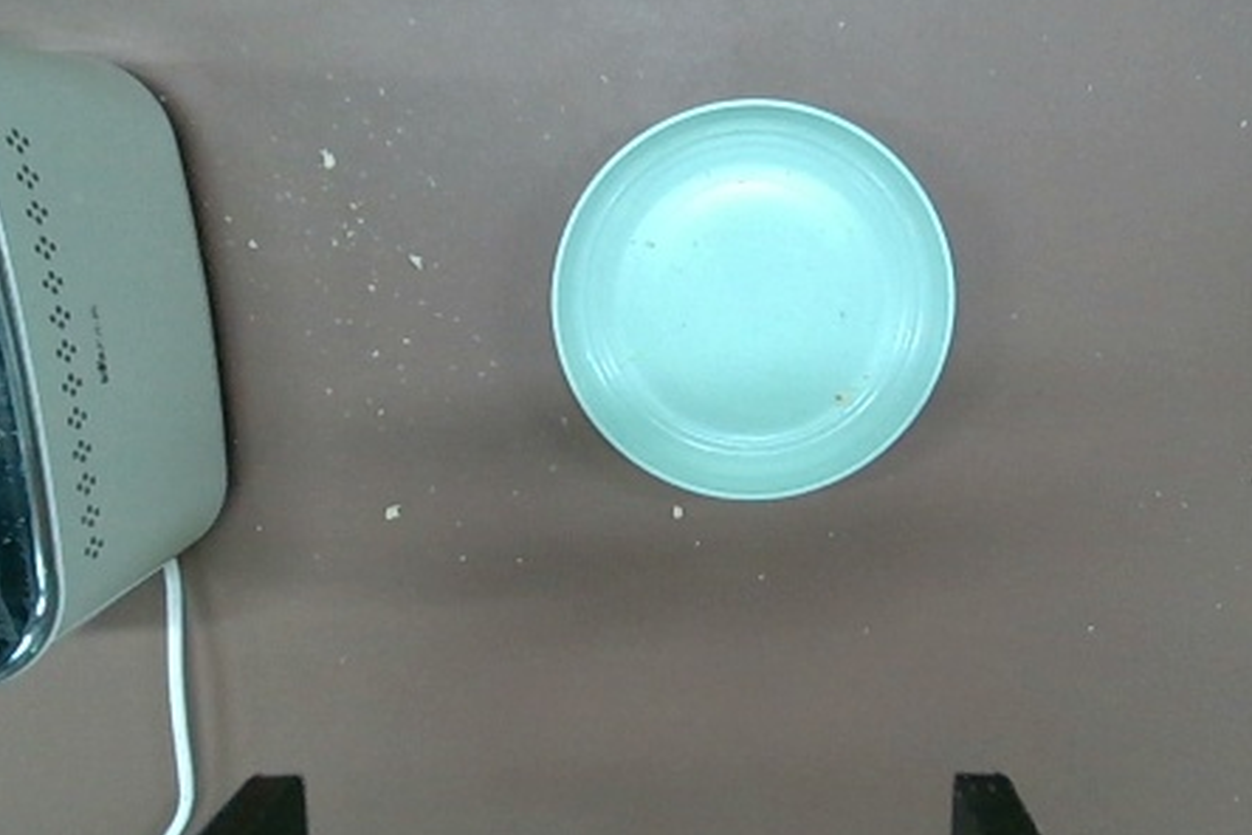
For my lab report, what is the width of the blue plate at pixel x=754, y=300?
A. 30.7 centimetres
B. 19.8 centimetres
B
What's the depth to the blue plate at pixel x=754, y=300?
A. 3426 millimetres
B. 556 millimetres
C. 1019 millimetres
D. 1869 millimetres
B
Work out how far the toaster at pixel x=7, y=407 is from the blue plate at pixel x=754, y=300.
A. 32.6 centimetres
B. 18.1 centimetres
A
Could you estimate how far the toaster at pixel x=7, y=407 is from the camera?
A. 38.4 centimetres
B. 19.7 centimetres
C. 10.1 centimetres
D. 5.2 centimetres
A
